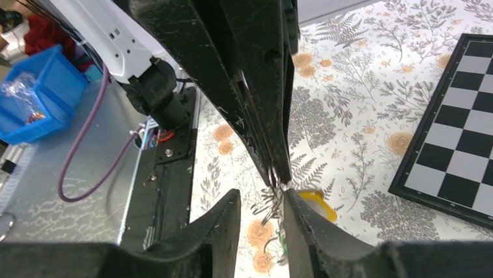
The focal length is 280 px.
the black-and-white checkerboard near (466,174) offset from the gripper tips along pointing direction - 117 millimetres
the black-and-white checkerboard left-right relation to gripper - Right
